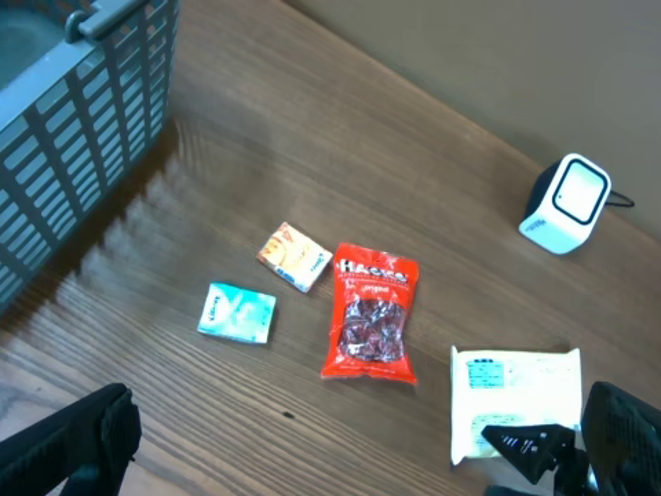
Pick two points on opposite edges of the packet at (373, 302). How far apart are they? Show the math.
Physical size ~ 15.6 cm
Edges: (369, 375), (377, 251)
Size in pixels = sqrt((377 - 369)**2 + (375 - 251)**2) = 124 px
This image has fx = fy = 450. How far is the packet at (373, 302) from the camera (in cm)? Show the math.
Distance = focal length * physical size / size in pixels = 450 * 15.6 / 124 = 56.6 cm
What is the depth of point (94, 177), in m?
0.42
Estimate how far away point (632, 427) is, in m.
0.08
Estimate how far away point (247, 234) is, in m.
0.54
